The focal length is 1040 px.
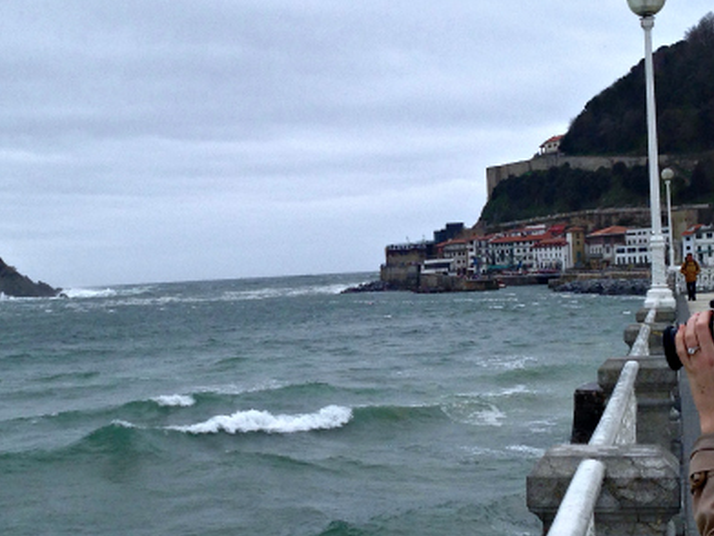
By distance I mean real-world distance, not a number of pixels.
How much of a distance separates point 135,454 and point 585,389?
12.7 meters

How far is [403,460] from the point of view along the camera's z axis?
54.8 feet

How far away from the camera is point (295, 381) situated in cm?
3031

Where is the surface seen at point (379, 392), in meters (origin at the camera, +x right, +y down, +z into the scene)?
(0.55, 3.17, 26.27)

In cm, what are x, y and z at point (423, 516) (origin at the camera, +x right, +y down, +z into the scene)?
(79, 299, 1252)

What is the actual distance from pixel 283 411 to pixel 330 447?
17.7ft

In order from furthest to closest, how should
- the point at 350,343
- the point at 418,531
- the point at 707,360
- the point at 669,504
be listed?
the point at 350,343
the point at 418,531
the point at 669,504
the point at 707,360

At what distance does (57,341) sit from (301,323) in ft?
59.9

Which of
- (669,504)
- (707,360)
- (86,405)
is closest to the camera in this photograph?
(707,360)

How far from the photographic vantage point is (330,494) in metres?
14.4

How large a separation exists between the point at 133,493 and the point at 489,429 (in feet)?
22.3

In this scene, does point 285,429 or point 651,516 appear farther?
point 285,429

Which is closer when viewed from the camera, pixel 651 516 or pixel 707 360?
pixel 707 360

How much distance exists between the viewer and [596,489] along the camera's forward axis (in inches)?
113

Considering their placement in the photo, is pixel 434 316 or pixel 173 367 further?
pixel 434 316

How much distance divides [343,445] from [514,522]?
695 cm

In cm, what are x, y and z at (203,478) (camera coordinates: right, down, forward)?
(-243, 332, 1621)

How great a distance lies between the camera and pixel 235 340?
179 feet

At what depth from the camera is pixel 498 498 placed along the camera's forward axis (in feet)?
43.2

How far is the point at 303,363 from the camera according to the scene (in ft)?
124

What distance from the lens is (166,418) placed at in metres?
23.5

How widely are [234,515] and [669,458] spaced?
11169mm

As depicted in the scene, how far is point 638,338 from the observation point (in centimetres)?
1013
